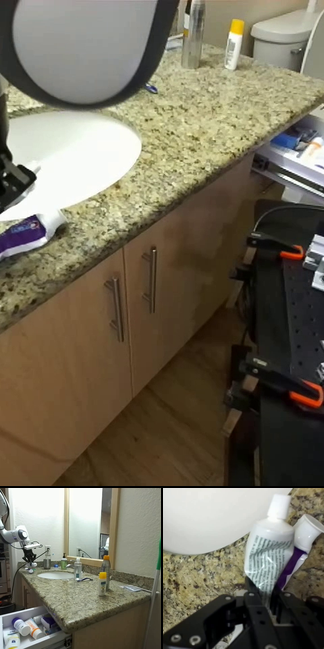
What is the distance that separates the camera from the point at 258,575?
144 millimetres

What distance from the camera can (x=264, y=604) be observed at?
0.150 m

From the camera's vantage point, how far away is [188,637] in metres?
0.081

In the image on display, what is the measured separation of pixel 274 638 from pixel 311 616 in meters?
0.034

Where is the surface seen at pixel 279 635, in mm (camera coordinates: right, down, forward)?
(19, 36, 89)

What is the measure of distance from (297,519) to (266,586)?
11.4cm

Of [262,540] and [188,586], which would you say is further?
[188,586]

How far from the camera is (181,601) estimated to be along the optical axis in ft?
0.898

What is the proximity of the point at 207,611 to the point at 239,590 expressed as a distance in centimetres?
14.7

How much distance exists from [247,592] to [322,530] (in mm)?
109

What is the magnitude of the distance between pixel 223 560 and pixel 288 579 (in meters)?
0.096

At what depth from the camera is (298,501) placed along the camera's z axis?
20.8cm

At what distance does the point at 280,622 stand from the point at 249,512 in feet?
0.508

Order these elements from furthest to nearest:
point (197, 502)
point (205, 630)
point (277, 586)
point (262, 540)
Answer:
point (197, 502) > point (277, 586) > point (262, 540) > point (205, 630)

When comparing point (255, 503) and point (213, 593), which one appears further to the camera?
point (213, 593)

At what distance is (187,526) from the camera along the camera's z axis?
0.253m

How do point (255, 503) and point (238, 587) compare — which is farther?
point (238, 587)

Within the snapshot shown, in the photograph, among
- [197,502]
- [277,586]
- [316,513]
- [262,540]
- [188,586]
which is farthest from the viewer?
[188,586]

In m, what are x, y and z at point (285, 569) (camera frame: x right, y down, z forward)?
(0.052, 0.001, 0.208)

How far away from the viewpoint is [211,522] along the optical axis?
0.242 m

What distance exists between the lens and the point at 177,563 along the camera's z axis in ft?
0.850

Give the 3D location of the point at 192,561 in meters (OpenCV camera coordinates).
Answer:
(-0.081, -0.010, 0.254)

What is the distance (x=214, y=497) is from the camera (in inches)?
9.19
